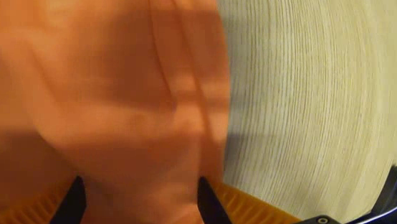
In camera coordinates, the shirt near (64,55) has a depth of 4.6 inches.
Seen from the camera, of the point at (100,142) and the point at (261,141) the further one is the point at (261,141).
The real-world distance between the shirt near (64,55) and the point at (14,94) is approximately 1.8 inches.
